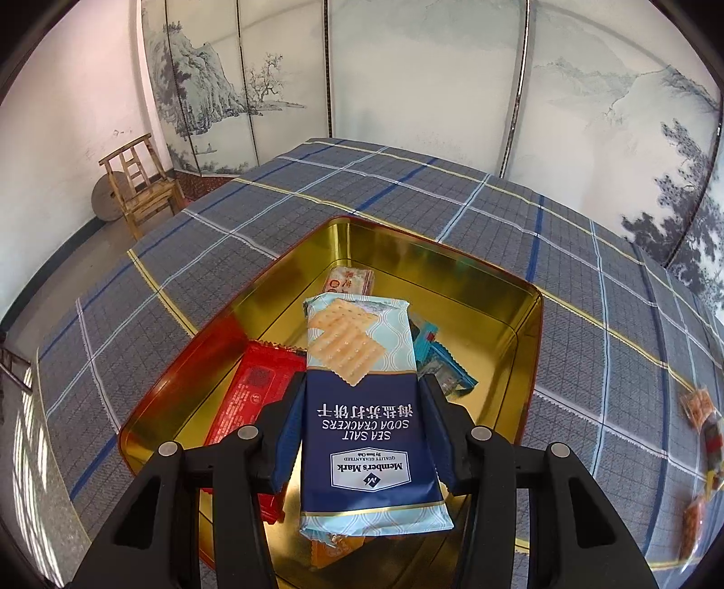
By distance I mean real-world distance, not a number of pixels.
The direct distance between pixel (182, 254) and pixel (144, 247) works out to 3.6 inches.
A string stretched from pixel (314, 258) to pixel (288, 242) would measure 3.0 inches.
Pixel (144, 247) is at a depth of 11.5 inches.
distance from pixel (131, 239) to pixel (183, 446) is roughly 72.5 inches
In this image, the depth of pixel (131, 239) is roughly 50.2 inches.
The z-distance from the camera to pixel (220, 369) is 6.7 inches.
